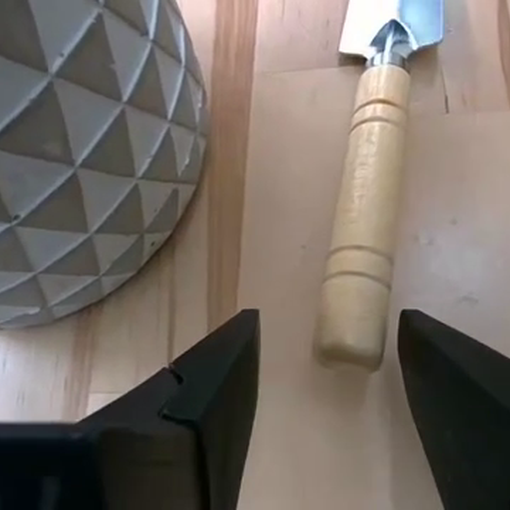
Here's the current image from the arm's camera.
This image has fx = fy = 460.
Query: Suppose the picture is rotated 270 degrees counterclockwise. Is the small wooden-handled trowel at pixel x=391, y=27 then in the bottom or top half?
Result: bottom
Query: For someone looking through this camera's viewfinder, is the white patterned pot at pixel x=20, y=114 on their right or left?
Result: left
